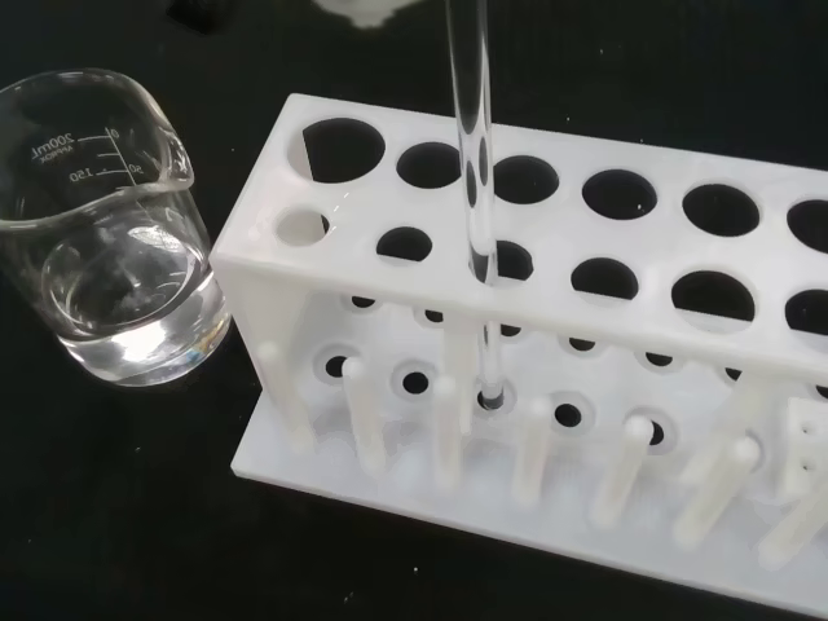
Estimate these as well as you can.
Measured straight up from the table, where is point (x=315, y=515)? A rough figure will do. 0 millimetres
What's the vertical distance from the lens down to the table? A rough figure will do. 264 millimetres
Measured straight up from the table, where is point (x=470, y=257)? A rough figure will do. 91 millimetres
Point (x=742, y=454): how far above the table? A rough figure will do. 70 millimetres
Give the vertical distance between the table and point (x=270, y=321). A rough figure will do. 56 millimetres
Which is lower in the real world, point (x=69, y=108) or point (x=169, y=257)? point (x=169, y=257)
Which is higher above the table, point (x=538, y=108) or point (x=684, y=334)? point (x=684, y=334)
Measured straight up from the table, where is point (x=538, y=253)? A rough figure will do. 88 millimetres
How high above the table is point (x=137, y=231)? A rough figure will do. 73 millimetres
